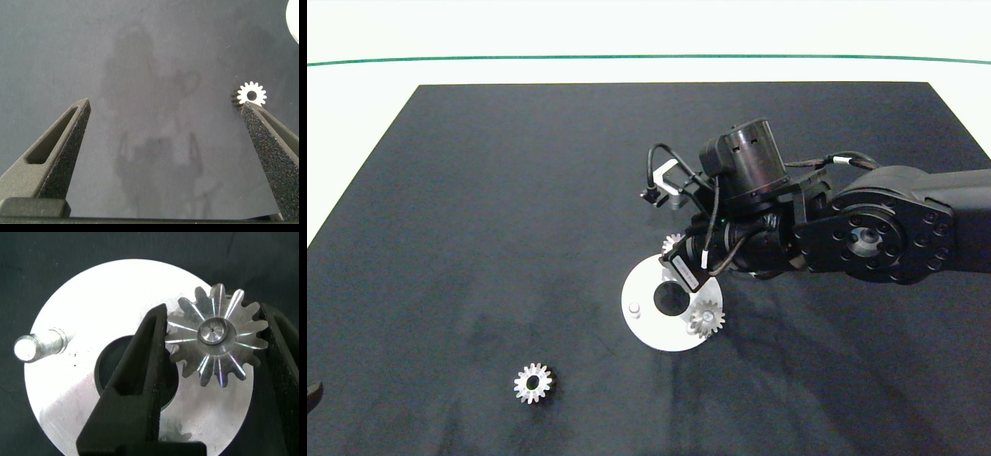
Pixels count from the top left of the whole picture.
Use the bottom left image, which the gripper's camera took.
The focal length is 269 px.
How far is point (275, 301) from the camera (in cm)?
15.5
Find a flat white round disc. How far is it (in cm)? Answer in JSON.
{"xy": [86, 308], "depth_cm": 15.3}
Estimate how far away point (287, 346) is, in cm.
9.8
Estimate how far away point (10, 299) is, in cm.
16.2
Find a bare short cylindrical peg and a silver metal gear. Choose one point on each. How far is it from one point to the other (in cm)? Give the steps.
Bare short cylindrical peg: at (39, 345), depth: about 13.1 cm
Silver metal gear: at (213, 334), depth: about 10.6 cm
Gap across the image: about 8.3 cm
Depth gap = 13.1 - 10.6 = 2.5 cm
Straight-line distance = sqrt(gap across the image^2 + depth gap^2) = sqrt(8.3^2 + 2.5^2) = 8.7 cm
